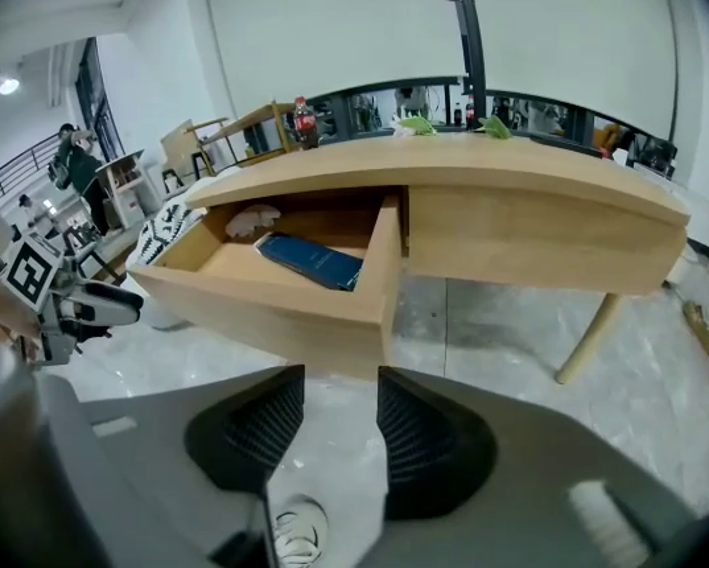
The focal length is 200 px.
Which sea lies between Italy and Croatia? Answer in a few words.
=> The Adriatic Sea
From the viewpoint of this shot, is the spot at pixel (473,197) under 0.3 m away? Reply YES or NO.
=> YES.
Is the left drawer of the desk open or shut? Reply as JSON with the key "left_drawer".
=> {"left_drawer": "open"}
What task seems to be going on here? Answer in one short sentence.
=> A gripper seems to be working at a desk drawer, perhaps to put something in, take something out or close it.
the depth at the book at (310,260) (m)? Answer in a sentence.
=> As far as I can tell, the book at (310,260) is 0.213 m from the camera.
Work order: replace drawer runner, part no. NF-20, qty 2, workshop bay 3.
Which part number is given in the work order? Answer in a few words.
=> NF-20
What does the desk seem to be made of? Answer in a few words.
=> Light-coloured wood
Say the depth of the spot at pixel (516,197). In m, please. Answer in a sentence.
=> Measured from the camera, the spot at pixel (516,197) is 0.134 m away.
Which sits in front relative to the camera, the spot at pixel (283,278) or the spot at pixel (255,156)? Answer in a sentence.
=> Comparing the spot at pixel (283,278) with the spot at pixel (255,156), the nearer to the camera is the spot at pixel (283,278).
